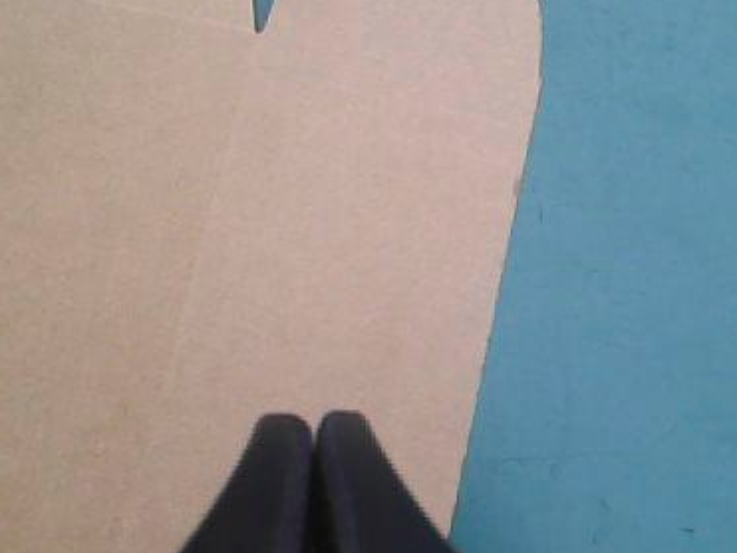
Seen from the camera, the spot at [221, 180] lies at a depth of 13 in.
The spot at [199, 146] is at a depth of 13 in.
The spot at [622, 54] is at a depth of 14 in.
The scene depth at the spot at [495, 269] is 13 in.
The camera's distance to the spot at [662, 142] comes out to 13 in.
